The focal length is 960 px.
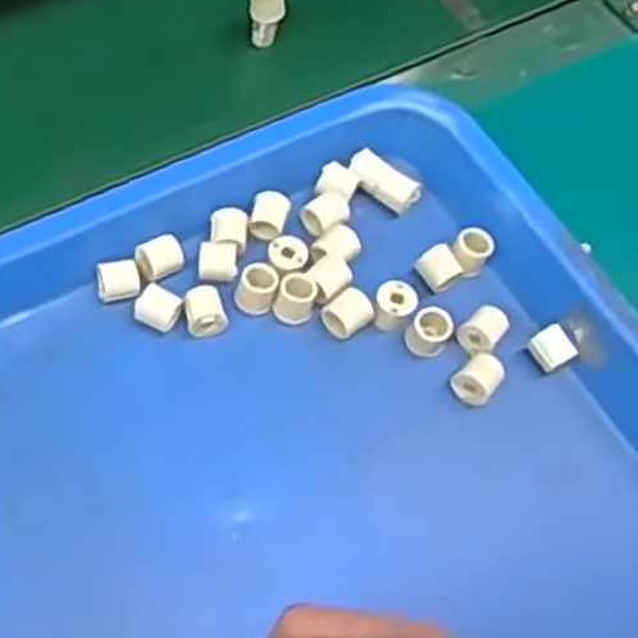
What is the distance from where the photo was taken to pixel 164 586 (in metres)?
0.428

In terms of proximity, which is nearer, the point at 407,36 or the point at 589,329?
the point at 589,329

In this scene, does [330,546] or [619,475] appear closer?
[330,546]

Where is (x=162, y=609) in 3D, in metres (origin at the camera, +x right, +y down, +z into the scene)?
(-0.071, 0.132, 0.424)

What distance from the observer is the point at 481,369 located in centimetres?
49.0

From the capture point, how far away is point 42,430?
449mm

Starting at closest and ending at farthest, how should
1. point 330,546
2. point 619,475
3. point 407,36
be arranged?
point 330,546
point 619,475
point 407,36

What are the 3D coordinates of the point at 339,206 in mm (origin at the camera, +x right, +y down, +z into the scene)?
(9, -60, 524)

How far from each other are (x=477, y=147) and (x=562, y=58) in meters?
0.134

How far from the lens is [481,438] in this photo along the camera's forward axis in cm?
49.3

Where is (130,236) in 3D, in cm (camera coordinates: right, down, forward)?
(-9.9, -4.3, 49.2)

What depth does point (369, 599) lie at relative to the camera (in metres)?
0.442

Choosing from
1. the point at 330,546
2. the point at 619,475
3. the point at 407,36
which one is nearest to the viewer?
the point at 330,546

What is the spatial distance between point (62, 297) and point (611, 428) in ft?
0.932

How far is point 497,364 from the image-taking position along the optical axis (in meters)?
0.491

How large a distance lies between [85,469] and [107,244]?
0.118 m

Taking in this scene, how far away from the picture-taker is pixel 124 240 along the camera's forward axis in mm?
490

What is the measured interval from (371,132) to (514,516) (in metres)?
0.220

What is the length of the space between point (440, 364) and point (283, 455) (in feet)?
0.321

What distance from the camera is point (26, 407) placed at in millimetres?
453

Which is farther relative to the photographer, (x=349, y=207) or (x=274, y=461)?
(x=349, y=207)

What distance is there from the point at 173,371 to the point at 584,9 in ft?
1.239

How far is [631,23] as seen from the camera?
65.8cm
